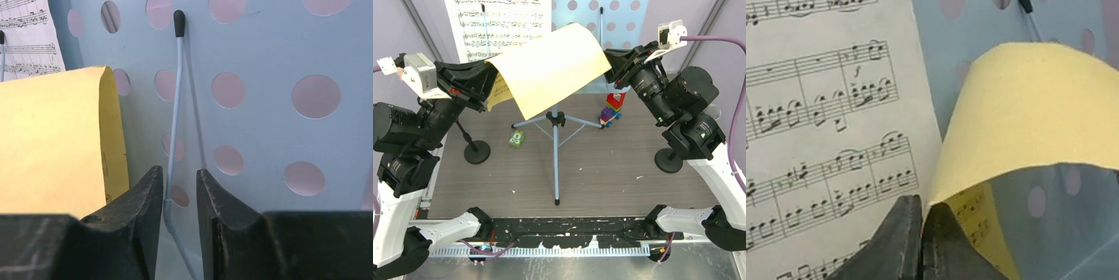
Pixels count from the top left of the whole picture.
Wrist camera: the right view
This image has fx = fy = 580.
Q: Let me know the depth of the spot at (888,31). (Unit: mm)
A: Estimated at 264 mm.
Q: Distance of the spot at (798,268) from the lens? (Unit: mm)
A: About 239 mm from the camera.
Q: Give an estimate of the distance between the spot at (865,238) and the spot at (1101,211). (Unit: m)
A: Looks like 0.215 m.
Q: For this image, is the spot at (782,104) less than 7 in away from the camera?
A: no
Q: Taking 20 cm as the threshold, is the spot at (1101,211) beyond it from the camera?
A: yes
